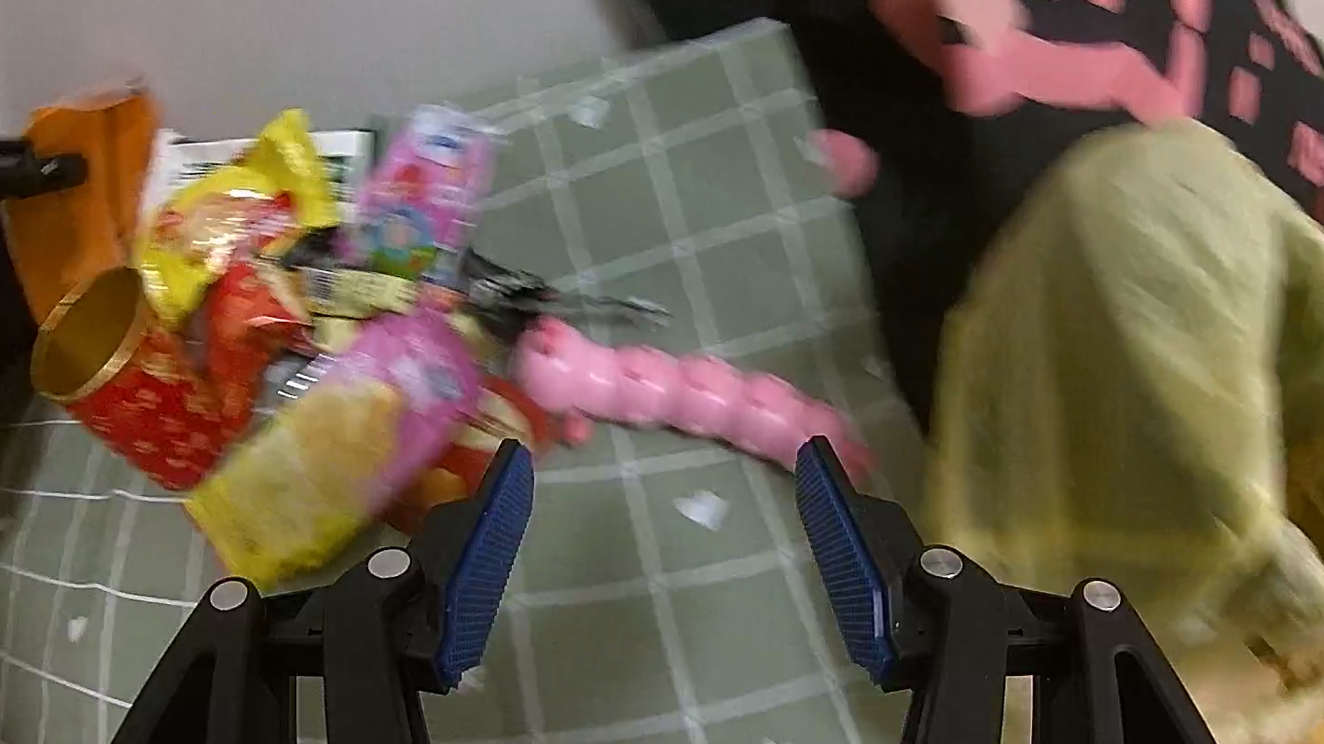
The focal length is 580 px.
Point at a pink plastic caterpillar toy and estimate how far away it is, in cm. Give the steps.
Position in the image: (572, 378)
Edge pixels: (513, 367), (867, 454)
Apparent size = sqrt((867 - 513)**2 + (454 - 367)**2) = 365 px
Physical size ~ 14.5 cm
Depth = focal length * physical size / apparent size = 580 * 14.5 / 365 = 23.0 cm
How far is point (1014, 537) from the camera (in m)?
0.125
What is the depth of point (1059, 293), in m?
0.127
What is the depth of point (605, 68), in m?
0.304
